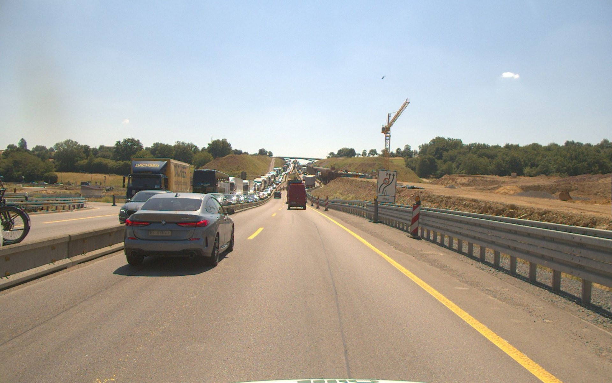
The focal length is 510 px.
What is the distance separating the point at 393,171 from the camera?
108 feet

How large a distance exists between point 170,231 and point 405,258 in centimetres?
593

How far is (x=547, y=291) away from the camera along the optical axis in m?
8.68

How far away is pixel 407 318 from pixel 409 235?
13.4 m

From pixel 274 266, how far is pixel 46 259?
4.18 m

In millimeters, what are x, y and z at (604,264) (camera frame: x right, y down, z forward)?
(4170, 1025, 7319)

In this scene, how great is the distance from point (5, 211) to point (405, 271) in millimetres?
7537

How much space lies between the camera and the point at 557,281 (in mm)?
8935

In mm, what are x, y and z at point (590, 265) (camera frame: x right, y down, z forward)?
(4228, 1115, 7800)

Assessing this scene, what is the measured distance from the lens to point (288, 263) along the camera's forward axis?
35.7ft

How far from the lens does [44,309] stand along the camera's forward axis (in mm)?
6566

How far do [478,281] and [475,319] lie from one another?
3011mm

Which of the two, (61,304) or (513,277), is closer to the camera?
(61,304)

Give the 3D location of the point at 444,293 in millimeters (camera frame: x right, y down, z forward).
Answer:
(2083, 1566, 8061)

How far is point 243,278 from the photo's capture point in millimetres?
8877

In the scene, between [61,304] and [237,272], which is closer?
[61,304]

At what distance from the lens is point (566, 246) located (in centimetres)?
845

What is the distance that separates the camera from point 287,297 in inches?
297

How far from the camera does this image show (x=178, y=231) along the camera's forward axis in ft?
28.9

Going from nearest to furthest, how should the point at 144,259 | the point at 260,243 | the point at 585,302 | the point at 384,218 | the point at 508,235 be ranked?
the point at 585,302 → the point at 144,259 → the point at 508,235 → the point at 260,243 → the point at 384,218

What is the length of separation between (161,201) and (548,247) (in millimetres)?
6967

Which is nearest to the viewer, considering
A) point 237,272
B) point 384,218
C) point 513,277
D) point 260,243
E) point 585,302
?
point 585,302

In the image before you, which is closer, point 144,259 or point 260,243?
point 144,259
